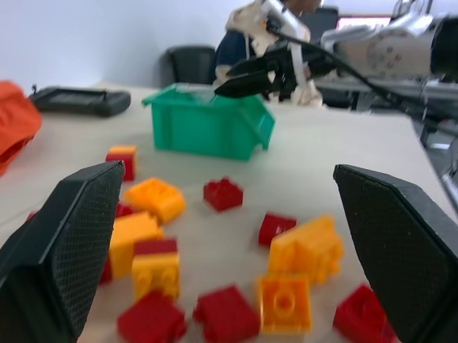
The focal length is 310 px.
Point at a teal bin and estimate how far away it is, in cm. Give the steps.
Location: (189, 131)
Edge pixels: (152, 113), (272, 129)
Apparent span = √((272 - 152)² + (129 - 113)²) = 121 px
Real span ≈ 18.1 cm
Distance from the camera = focal length × real span / apparent span = 310 × 18.1 / 121 = 46.4 cm
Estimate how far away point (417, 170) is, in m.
0.420
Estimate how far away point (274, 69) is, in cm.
37.6
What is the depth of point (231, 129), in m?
0.421
